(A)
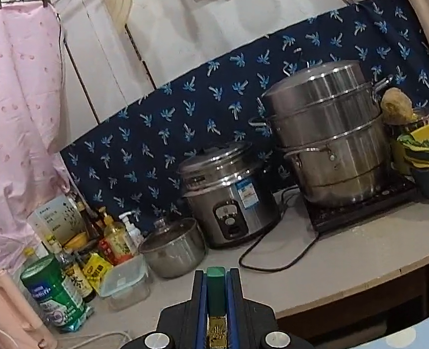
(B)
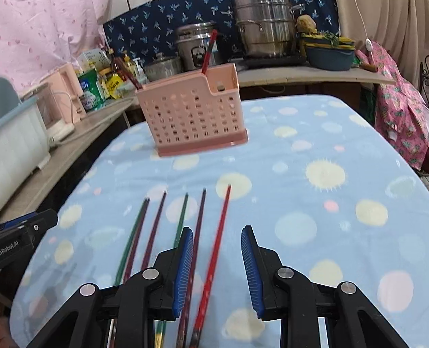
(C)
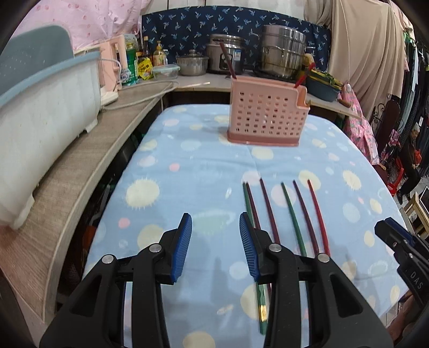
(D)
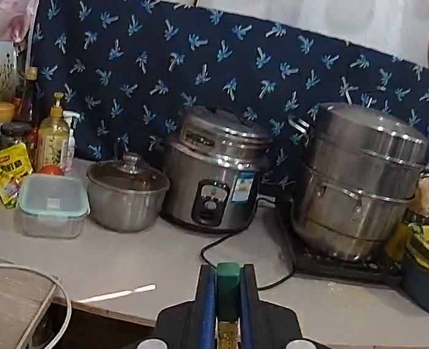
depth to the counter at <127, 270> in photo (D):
68 centimetres
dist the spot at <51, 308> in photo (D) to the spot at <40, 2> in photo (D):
88 centimetres
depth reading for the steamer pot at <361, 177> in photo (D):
74 centimetres
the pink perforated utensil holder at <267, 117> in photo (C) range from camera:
33 centimetres
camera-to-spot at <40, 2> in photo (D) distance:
97 centimetres
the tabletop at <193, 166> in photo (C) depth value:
31 centimetres
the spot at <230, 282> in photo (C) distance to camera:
17 centimetres
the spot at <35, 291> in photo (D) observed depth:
51 centimetres
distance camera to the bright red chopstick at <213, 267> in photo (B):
21 centimetres
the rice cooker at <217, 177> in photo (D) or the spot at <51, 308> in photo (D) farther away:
the rice cooker at <217, 177> in photo (D)
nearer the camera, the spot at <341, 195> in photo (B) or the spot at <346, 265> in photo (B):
the spot at <346, 265> in photo (B)
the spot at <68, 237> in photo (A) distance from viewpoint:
104 centimetres
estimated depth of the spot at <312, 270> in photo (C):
6 centimetres
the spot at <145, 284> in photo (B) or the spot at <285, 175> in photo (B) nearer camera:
the spot at <145, 284> in photo (B)
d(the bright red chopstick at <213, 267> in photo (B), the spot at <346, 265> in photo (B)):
14 centimetres
